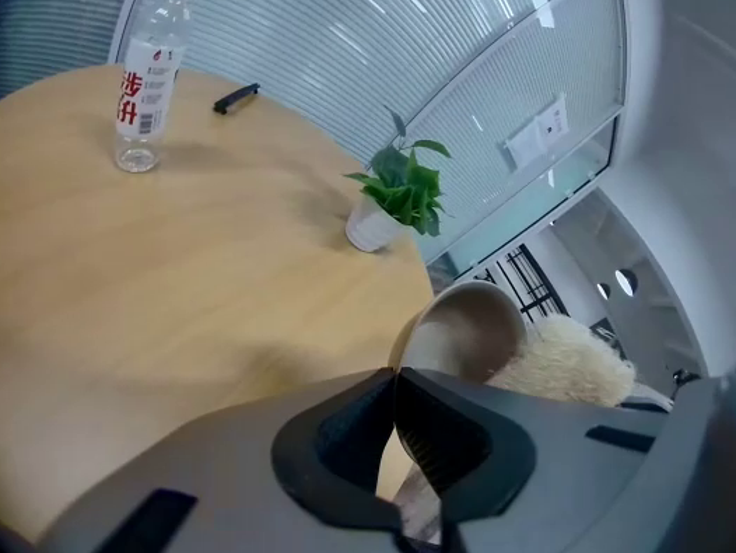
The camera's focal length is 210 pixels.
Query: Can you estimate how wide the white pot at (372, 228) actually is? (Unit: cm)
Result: Maybe 8.7 centimetres.
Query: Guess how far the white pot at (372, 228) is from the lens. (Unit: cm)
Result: I'd say 35.3 centimetres.
